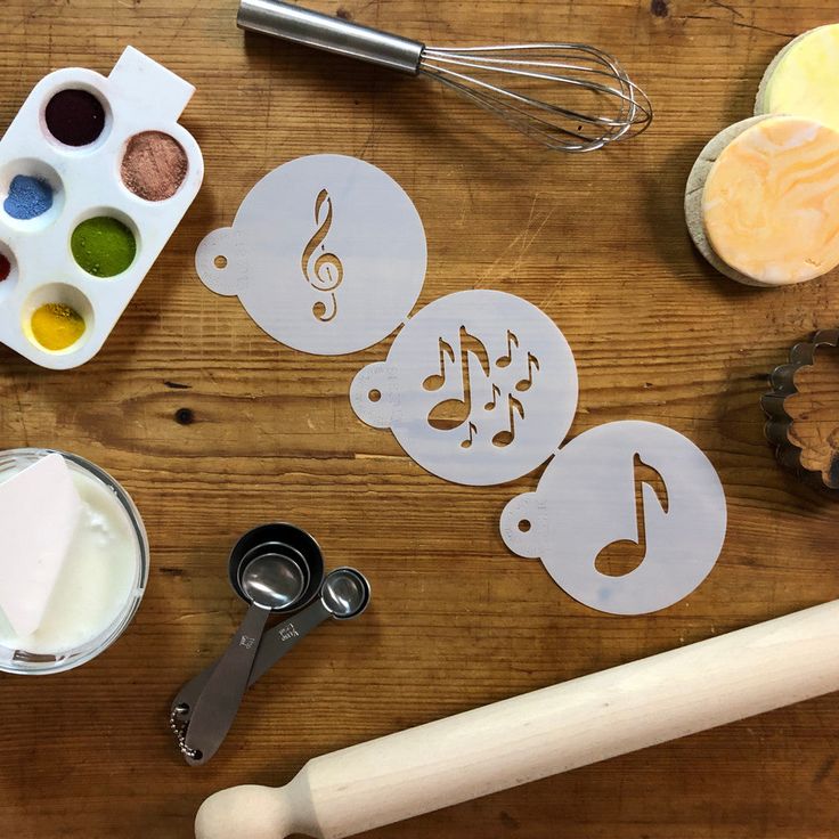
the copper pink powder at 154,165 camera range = 0.576 m
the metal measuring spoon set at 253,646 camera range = 0.573 m
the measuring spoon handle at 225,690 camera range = 0.574 m
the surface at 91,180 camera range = 0.570 m
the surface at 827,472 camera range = 0.597 m
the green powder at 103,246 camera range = 0.577 m
